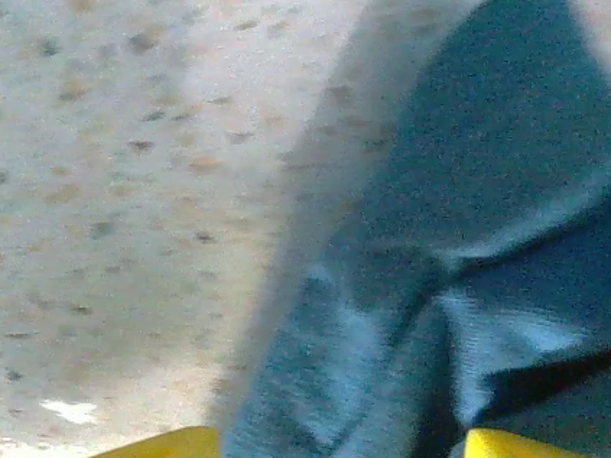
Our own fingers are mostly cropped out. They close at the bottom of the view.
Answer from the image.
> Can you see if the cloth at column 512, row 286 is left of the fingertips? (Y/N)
N
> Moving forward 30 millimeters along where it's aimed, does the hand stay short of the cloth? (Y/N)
N
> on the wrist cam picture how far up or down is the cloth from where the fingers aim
up by 21 millimeters
